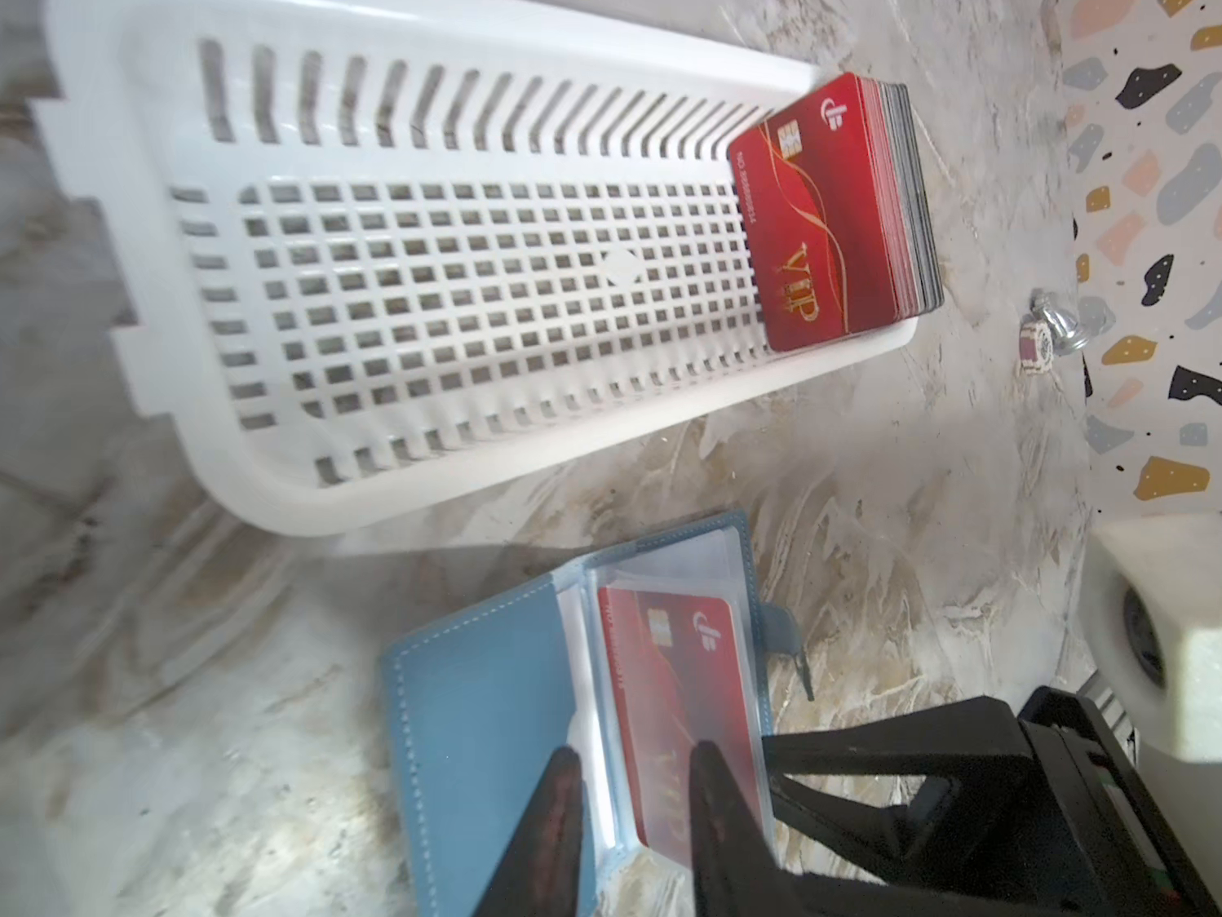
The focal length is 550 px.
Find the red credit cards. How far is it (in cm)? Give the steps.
Pixel: (836, 207)
Opposite edges: (744, 228), (924, 190)
Span in the image = √((924 − 744)² + (228 − 190)²) = 184 px
Actual span ≈ 7.2 cm
Distance = focal length × actual span / span in the image = 550 × 7.2 / 184 = 21.5 cm
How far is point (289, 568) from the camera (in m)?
0.142
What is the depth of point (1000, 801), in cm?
14.7
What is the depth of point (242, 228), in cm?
13.6
